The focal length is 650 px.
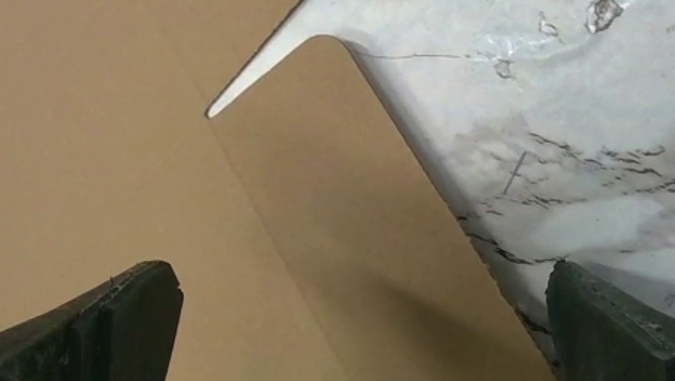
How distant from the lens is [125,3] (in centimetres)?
22.4

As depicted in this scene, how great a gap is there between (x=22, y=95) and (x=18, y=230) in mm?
57

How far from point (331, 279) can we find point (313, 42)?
2.67 inches

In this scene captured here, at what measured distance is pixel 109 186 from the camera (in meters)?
0.240

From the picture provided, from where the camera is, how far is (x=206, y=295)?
218 millimetres

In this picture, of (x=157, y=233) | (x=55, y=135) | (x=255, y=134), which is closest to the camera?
(x=255, y=134)

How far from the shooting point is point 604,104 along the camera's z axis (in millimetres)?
139

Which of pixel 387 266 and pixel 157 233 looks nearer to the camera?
pixel 387 266

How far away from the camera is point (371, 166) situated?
0.175m

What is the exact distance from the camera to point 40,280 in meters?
0.274

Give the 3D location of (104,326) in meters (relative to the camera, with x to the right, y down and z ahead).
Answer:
(-0.040, 0.024, 0.113)

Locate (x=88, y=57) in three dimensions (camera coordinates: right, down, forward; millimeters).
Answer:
(-89, -48, 239)

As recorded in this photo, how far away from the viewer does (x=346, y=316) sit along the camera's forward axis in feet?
0.610

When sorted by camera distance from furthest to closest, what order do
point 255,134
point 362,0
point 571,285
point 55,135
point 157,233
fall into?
point 55,135 → point 157,233 → point 255,134 → point 362,0 → point 571,285

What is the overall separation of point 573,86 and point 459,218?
4.3cm

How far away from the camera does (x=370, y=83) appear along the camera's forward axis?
17.2 centimetres

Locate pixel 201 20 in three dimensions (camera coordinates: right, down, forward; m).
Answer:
(-0.042, -0.053, 0.205)

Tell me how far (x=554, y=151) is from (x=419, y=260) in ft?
0.151

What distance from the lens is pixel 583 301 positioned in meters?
0.119

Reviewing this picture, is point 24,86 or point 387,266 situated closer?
point 387,266

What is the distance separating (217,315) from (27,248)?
0.357 feet

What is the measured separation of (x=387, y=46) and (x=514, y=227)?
5.7 centimetres

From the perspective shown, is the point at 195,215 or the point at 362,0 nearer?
the point at 362,0
